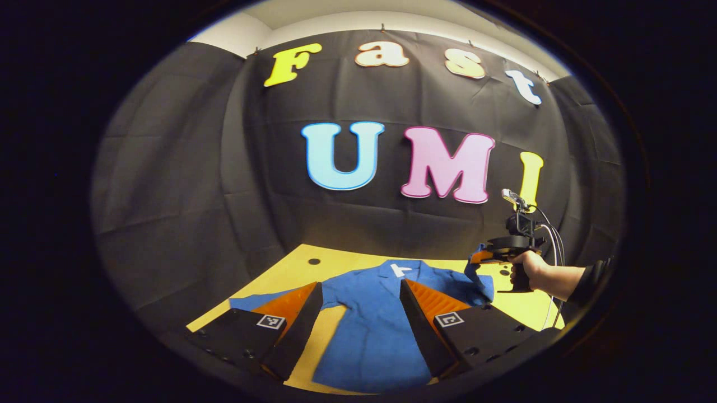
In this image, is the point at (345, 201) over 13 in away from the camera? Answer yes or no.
Yes.
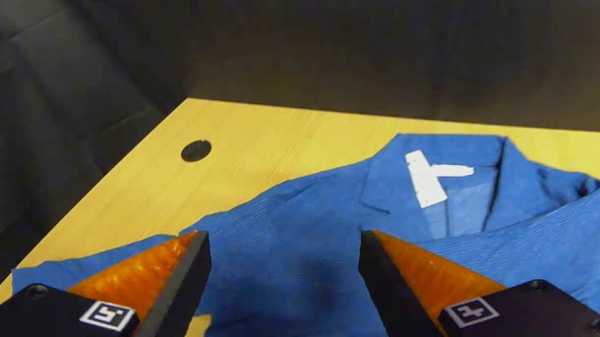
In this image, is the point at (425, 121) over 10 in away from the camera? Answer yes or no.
Yes.
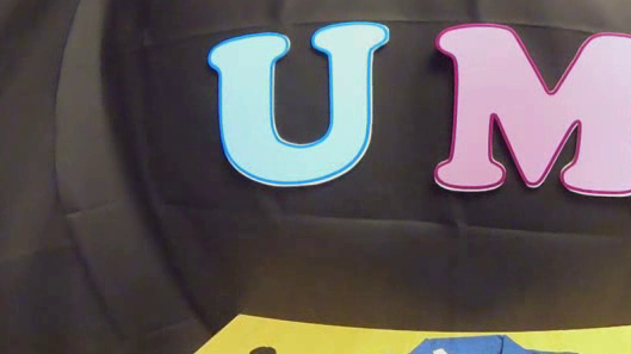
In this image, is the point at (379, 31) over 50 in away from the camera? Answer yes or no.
No.
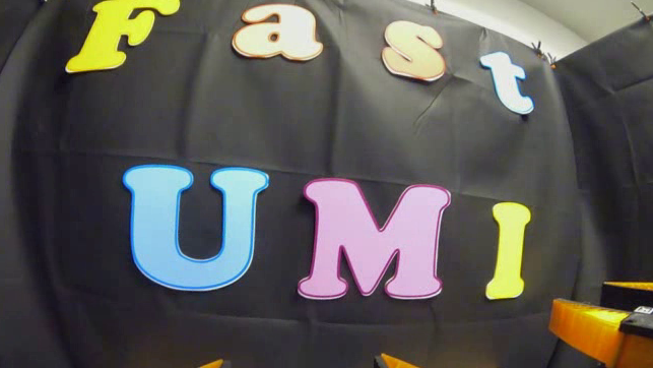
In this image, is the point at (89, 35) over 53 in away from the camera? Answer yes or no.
No.
